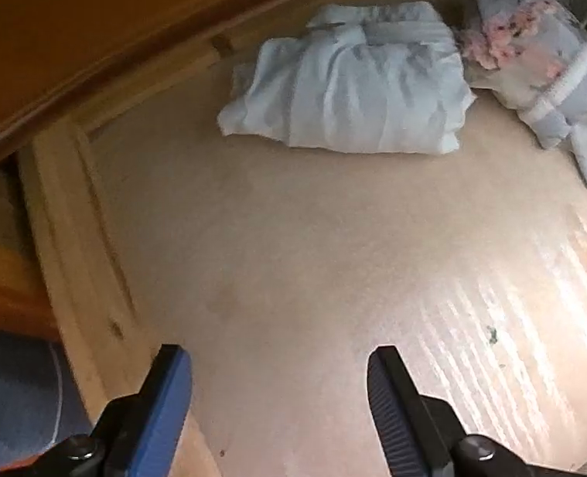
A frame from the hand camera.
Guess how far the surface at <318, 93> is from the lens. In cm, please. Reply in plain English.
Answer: The estimated depth of the surface at <318, 93> from the camera is 18.1 cm.
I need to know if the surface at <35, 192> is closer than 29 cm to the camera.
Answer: Yes.
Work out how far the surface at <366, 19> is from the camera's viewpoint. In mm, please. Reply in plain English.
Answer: The range from the camera to the surface at <366, 19> is 203 mm.
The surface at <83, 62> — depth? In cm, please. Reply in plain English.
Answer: In this image, the depth of the surface at <83, 62> is roughly 8.0 cm.
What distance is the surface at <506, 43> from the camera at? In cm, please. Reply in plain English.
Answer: The estimated depth of the surface at <506, 43> from the camera is 18.2 cm.
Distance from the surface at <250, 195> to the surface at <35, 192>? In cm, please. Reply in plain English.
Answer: The actual distance between the surface at <35, 192> and the surface at <250, 195> is close to 9.5 cm.
